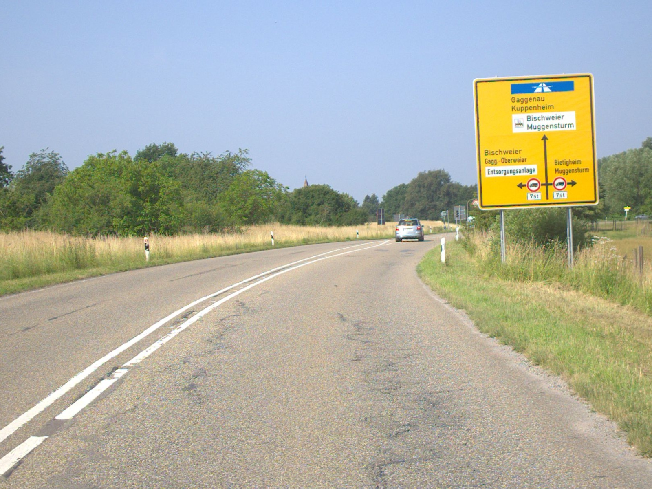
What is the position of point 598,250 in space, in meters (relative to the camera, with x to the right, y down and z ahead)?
(7.68, 0.16, 39.52)

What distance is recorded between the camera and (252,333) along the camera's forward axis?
59.9 feet

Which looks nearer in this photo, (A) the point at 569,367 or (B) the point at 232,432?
(B) the point at 232,432

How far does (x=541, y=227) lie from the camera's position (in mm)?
39312

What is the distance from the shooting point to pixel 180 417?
10.6 metres

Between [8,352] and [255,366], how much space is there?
3208 mm

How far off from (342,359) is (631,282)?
1789 cm

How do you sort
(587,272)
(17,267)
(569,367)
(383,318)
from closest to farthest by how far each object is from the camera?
(569,367) < (383,318) < (587,272) < (17,267)

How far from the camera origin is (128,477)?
817 cm

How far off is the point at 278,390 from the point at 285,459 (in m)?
3.35

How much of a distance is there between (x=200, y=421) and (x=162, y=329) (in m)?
8.42

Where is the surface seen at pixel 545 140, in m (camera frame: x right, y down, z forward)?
(5.70, -2.70, 36.45)

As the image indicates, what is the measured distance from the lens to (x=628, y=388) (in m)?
11.2

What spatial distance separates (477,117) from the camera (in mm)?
36598

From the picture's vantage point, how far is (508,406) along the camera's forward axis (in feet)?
36.0

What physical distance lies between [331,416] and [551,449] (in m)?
2.12

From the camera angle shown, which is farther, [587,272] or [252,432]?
[587,272]

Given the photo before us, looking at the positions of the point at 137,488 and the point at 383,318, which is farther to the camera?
the point at 383,318

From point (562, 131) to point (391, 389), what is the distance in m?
25.1

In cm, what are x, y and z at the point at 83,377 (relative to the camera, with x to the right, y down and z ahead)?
(-228, 124, 1312)

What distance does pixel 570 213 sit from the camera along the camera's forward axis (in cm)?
4000

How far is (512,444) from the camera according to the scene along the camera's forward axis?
9314 millimetres

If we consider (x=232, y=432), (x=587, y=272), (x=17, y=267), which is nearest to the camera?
(x=232, y=432)
